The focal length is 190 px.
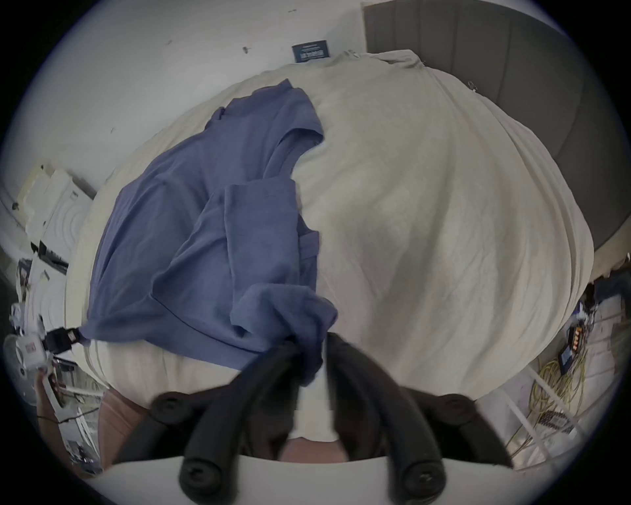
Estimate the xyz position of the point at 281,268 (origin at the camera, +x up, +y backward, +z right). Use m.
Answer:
(-0.013, -0.146, -0.027)

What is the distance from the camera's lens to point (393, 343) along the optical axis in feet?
0.379

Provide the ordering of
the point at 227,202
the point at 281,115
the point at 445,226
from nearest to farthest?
the point at 445,226
the point at 227,202
the point at 281,115

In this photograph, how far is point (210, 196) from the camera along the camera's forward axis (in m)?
0.192

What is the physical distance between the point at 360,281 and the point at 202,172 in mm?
269

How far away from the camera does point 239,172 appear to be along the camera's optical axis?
211mm

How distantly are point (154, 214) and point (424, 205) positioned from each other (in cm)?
37.4

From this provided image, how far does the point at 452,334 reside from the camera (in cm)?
10.9

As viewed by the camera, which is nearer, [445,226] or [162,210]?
[445,226]

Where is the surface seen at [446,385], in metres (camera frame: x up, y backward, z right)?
(-0.106, -0.100, 0.105)

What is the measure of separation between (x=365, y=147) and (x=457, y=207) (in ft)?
0.408

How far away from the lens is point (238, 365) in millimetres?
133

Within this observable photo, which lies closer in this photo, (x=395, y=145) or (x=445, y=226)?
(x=445, y=226)

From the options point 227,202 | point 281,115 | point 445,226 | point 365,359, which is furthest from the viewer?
point 281,115

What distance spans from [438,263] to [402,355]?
7.6cm

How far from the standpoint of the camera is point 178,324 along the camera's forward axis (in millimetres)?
156

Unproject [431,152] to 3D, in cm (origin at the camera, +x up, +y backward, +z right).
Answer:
(11.8, -17.1, 13.6)

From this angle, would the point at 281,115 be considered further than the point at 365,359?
Yes

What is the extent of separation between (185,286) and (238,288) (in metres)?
0.080

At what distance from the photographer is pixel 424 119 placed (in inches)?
7.75

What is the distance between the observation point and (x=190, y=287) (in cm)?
16.9

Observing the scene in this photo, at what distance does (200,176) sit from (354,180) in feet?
0.724

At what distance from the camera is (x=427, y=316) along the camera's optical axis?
116 mm
